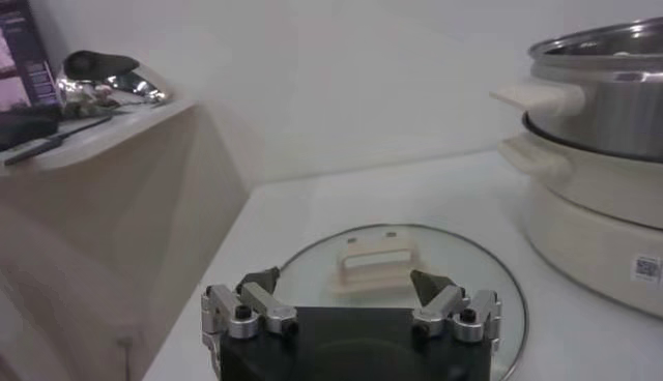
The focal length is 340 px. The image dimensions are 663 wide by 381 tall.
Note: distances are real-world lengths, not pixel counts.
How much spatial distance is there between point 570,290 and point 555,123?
0.548 feet

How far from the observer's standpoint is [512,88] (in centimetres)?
31.8

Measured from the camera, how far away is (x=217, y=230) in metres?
0.793

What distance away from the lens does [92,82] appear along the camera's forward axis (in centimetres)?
58.0

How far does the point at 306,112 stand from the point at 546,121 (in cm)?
43.3

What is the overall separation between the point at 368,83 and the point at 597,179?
0.426 metres

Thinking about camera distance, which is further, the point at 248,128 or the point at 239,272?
the point at 248,128

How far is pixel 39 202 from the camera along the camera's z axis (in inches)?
30.88

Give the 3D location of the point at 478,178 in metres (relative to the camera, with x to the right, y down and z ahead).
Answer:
(0.245, -0.023, 0.574)

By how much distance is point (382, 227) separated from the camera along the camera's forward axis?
48.8 centimetres

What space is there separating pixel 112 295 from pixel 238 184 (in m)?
0.513

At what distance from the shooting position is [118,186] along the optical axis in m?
0.755

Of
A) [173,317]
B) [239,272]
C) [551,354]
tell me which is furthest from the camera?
[173,317]

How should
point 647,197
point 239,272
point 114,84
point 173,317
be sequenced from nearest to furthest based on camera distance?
1. point 647,197
2. point 239,272
3. point 114,84
4. point 173,317

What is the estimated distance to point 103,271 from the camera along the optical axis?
0.869 metres

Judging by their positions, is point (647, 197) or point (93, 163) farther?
point (93, 163)

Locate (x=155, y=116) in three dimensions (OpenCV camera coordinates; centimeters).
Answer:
(-28.0, -12.0, 53.5)

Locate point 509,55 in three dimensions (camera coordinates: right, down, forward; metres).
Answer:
(0.310, -0.240, 0.594)

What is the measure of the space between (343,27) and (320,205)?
1.021 feet

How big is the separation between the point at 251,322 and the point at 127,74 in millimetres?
598

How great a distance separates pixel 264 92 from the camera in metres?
0.646

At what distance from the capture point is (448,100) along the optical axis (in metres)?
0.635

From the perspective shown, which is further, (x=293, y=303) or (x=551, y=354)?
(x=293, y=303)
